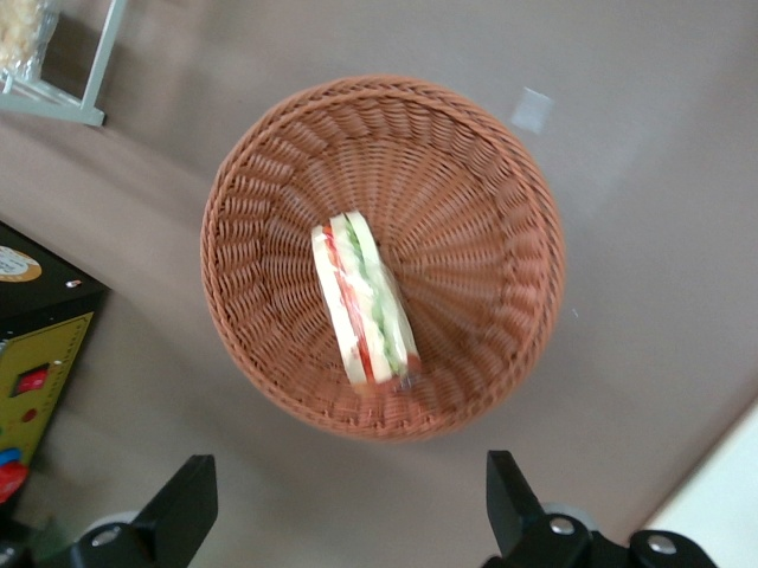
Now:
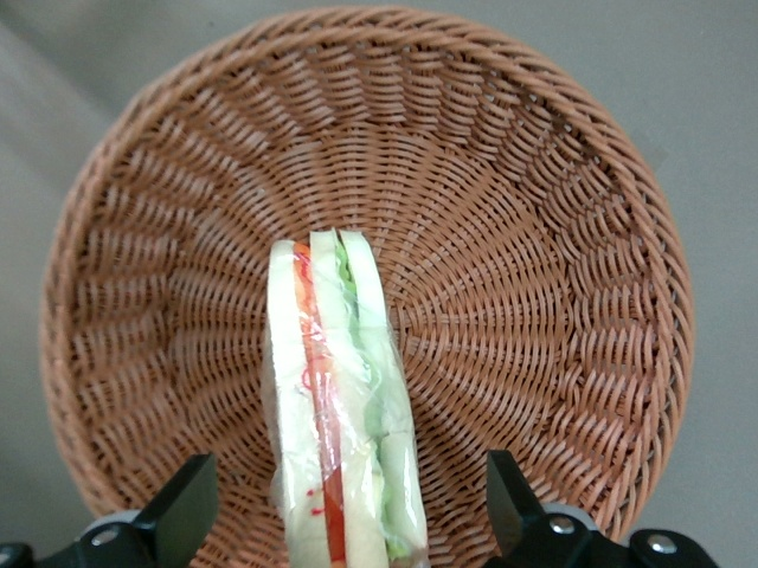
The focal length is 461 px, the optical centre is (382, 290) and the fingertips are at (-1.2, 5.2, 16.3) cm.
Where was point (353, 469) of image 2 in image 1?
[369, 335]
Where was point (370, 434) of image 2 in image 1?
[375, 320]
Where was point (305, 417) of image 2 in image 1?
[343, 317]
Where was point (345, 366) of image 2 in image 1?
[359, 290]
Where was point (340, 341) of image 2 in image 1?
[355, 278]
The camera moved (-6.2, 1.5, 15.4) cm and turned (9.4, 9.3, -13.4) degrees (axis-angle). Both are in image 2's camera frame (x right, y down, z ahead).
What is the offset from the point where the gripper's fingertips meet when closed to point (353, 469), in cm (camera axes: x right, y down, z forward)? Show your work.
In image 1: (369, 335)
Lens distortion: small
With the camera's turn undone = (369, 335) rotated by (-9.4, -9.3, 13.4) degrees = (272, 401)
Parallax in x = 272 - 353 = -81 px
Pixels from centre = 272 - 382 = -110 px
Depth = (focal length × move right - pixels from centre × move ahead) / parallax = (461 × (-6.2) - (-110) × 15.4) / (-81) = (-2858.2 - (-1694)) / (-81) = -1164.2 / (-81) = 14.4 cm
Right of the camera = (x - centre x) × depth / focal length = (353 - 382) × 14.4 / 461 = -0.9 cm
Down from the camera = (y - centre y) × depth / focal length = (469 - 290) × 14.4 / 461 = 5.6 cm
Offset = (right, down, depth) - fingertips = (-0.9, 5.6, 14.4) - (-1.2, 5.2, 16.3) = (0.3, 0.4, -1.9) cm
Between the fingers? yes
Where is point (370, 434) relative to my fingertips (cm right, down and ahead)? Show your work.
In image 1: (375, 320)
Lens distortion: small
With the camera's turn undone = (375, 320) rotated by (-9.4, -9.3, 13.4) degrees = (283, 387)
Parallax in x = 283 - 370 = -87 px
Pixels from centre = 283 - 382 = -99 px
Depth = (focal length × move right - pixels from centre × move ahead) / parallax = (461 × (-6.2) - (-99) × 15.4) / (-87) = (-2858.2 - (-1524.6)) / (-87) = -1333.6 / (-87) = 15.3 cm
Right of the camera = (x - centre x) × depth / focal length = (370 - 382) × 15.3 / 461 = -0.4 cm
Down from the camera = (y - centre y) × depth / focal length = (434 - 290) × 15.3 / 461 = 4.8 cm
Offset = (right, down, depth) - fingertips = (-0.4, 4.8, 15.3) - (-1.2, 5.2, 16.3) = (0.8, -0.4, -1.0) cm
Between the fingers? yes
